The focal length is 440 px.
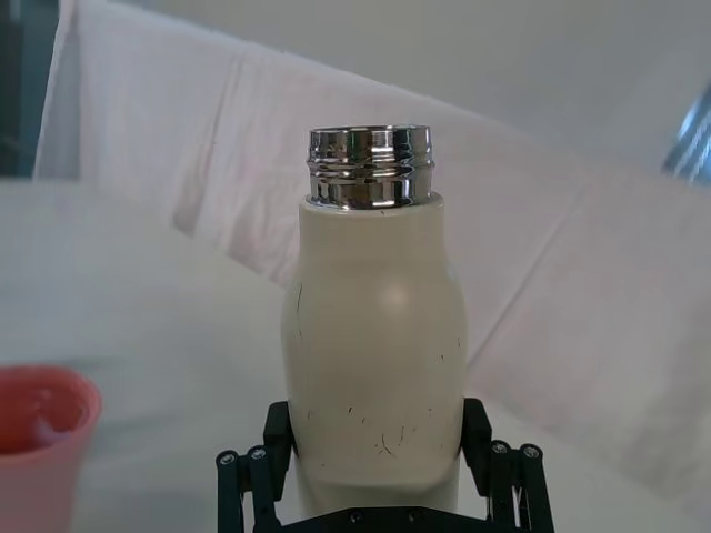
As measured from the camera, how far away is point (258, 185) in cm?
71.7

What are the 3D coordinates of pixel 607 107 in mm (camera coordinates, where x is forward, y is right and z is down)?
(686, 393, -263)

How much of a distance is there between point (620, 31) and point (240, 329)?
27.88 inches

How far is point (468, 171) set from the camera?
563 millimetres

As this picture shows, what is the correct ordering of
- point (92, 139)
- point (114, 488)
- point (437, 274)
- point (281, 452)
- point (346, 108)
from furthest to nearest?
point (92, 139) > point (346, 108) > point (114, 488) > point (281, 452) > point (437, 274)

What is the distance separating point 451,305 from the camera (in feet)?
0.439

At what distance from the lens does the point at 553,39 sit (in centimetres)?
69.8

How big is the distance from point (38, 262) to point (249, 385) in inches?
12.10

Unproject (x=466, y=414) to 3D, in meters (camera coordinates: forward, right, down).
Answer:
(0.158, 0.039, 0.051)

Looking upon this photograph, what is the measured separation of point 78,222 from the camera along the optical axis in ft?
2.116

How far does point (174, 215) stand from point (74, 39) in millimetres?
395

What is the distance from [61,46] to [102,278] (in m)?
0.594

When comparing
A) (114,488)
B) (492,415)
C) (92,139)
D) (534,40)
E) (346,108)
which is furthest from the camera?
(92,139)

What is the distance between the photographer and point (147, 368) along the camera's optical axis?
1.299 ft

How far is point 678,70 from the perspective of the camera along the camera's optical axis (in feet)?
2.109

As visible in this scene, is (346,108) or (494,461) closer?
(494,461)

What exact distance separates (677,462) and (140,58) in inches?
39.77

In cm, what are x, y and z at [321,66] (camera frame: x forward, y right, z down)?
(65.0, -5.5, -31.0)

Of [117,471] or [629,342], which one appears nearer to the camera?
[117,471]

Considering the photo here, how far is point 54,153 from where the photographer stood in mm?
888

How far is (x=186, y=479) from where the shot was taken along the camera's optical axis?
302 millimetres

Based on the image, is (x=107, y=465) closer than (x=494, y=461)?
No

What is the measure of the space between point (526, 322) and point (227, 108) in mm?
572
